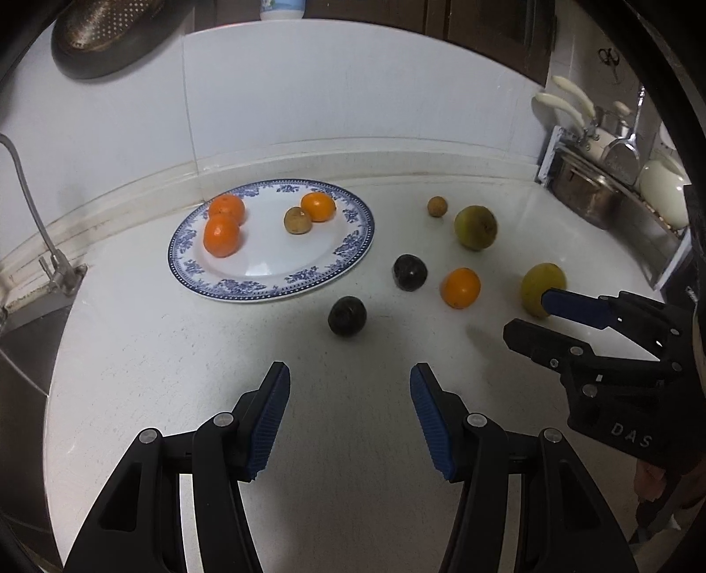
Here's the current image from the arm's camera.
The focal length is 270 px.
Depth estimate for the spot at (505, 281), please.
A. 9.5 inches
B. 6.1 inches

A. 9.5 inches

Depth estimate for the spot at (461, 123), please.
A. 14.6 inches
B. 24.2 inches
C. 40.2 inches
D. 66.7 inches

A. 14.6 inches

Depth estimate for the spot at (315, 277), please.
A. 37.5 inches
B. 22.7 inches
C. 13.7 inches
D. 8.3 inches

D. 8.3 inches

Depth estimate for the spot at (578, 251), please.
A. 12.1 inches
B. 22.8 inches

A. 12.1 inches

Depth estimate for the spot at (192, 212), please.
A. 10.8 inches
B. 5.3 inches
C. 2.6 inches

A. 10.8 inches

